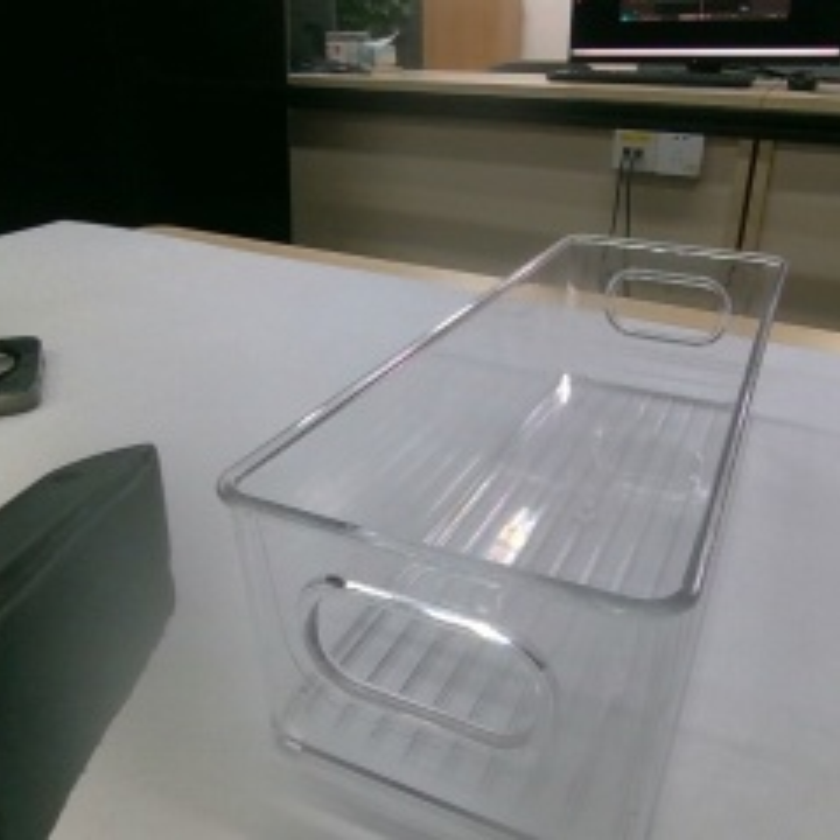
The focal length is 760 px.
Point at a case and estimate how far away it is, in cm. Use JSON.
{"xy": [477, 516], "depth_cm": 28.0}
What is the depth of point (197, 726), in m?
0.19
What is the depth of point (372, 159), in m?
1.73
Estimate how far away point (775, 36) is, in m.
1.61
